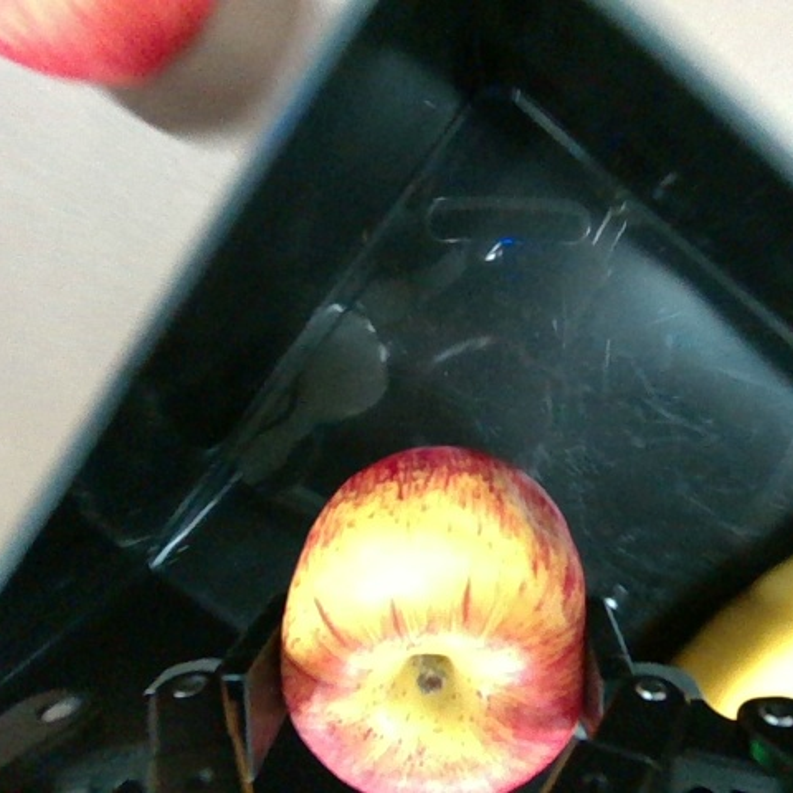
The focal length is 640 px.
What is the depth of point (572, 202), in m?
0.205
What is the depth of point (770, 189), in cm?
12.3
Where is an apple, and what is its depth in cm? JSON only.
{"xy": [433, 623], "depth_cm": 12.0}
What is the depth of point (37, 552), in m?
0.147
